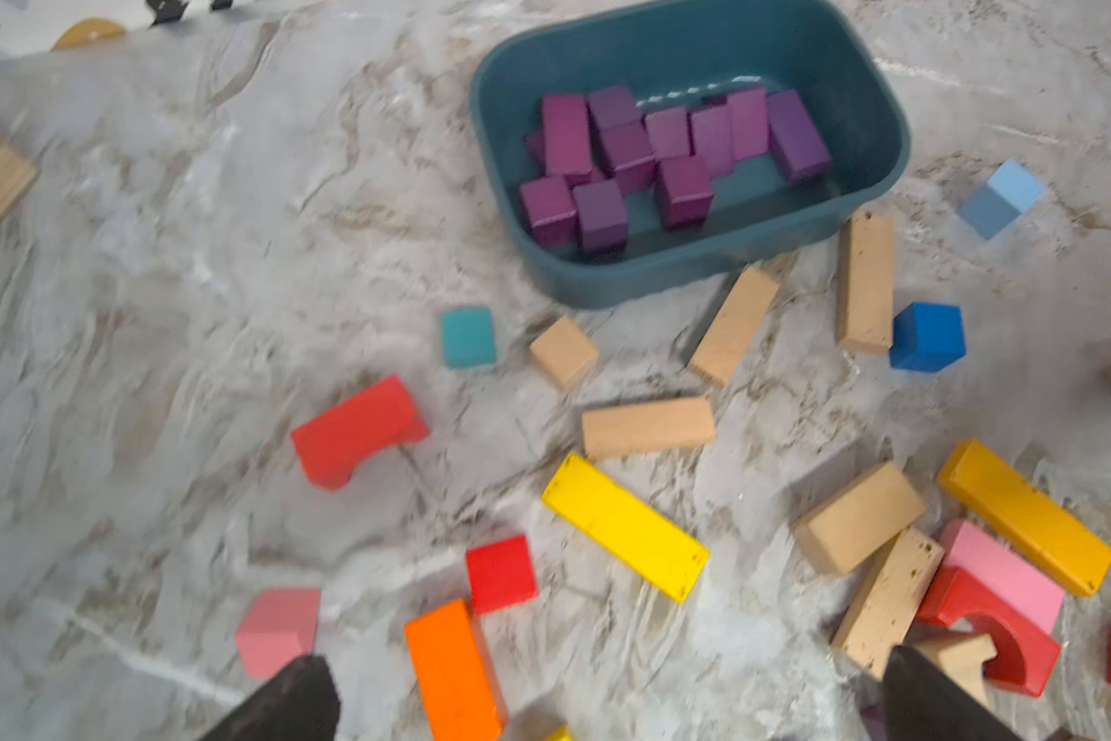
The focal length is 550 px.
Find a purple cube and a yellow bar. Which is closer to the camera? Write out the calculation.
Purple cube: pixel (798, 146), depth ≈ 37.4 cm
Yellow bar: pixel (642, 538), depth ≈ 28.4 cm
Comparison: 28.4 < 37.4
Closer to the camera: yellow bar
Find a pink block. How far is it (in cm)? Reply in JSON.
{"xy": [976, 555], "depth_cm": 29.2}
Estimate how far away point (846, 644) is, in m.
0.275
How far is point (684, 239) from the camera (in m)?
0.360
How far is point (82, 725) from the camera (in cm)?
25.4
